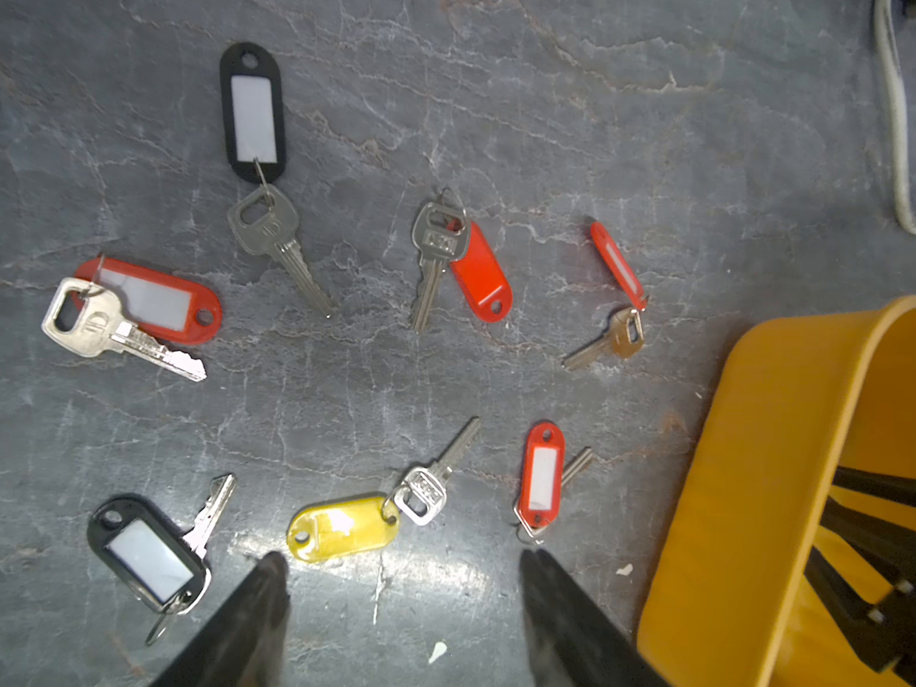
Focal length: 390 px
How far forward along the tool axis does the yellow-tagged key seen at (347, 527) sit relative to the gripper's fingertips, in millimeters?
57mm.
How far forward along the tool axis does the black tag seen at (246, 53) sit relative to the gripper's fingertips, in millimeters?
119mm.
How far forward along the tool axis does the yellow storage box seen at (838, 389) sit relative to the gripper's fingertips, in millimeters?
81mm.
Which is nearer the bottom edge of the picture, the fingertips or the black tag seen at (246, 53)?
The fingertips.
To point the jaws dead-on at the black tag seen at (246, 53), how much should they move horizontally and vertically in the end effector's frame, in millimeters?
61mm left, 114mm up.
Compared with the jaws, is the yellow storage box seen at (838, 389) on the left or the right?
Right.
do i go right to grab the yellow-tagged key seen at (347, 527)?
Nope.
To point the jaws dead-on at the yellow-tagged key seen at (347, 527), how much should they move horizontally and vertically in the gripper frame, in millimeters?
25mm left, 56mm down.
